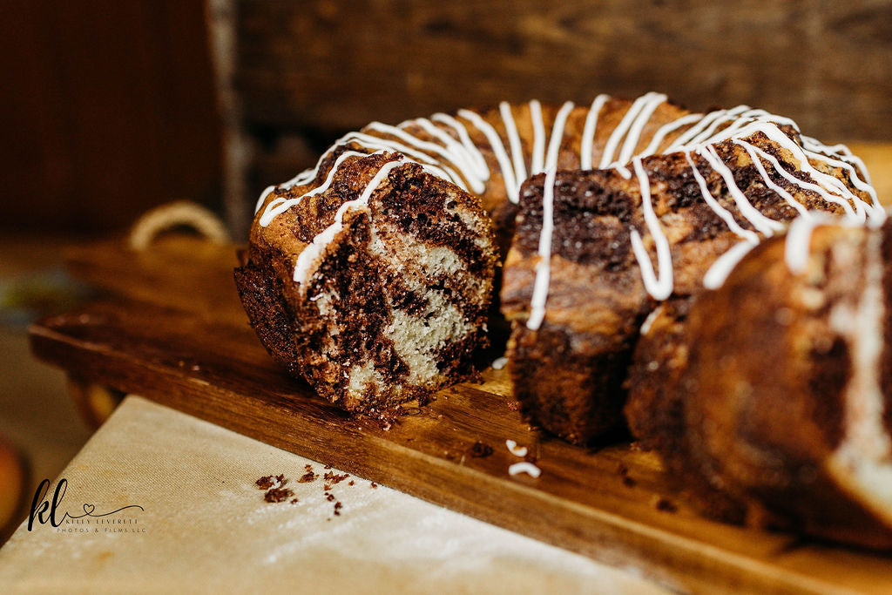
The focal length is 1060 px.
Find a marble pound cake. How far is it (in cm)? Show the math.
Position in the image: (410, 244)
Endpoints: (271, 350), (657, 94)
Size in pixels = √((657 - 271)² + (350 - 94)²) = 463 px
True size ≈ 18.0 cm
Distance from the camera = focal length · true size / size in pixels = 1060 · 18.0 / 463 = 41.2 cm
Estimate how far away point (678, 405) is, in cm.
33.7
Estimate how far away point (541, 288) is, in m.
0.355
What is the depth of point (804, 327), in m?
0.302
